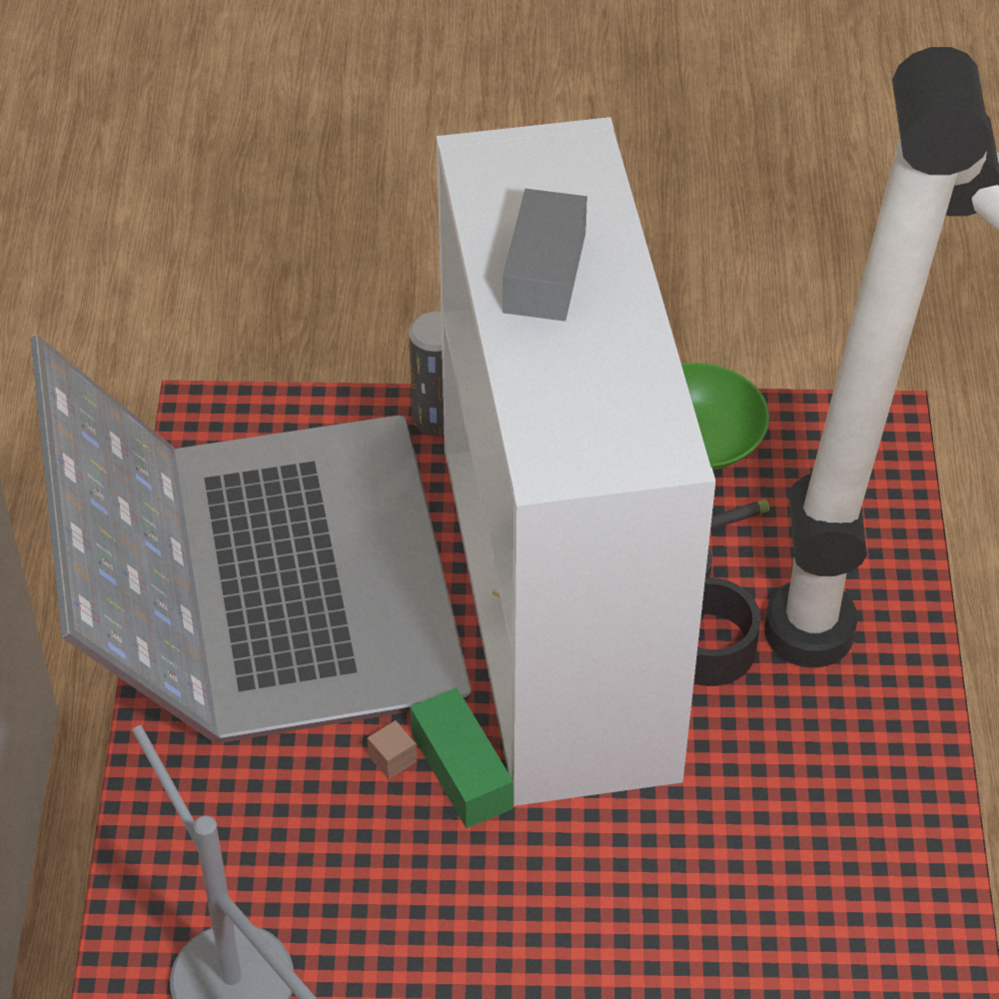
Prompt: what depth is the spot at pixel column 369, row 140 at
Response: 3.6 meters

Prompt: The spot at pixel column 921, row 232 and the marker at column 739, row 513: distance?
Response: 0.6 meters

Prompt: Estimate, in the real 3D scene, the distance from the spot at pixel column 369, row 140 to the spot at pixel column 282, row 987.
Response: 1.9 meters

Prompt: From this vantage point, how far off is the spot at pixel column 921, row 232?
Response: 1.8 meters

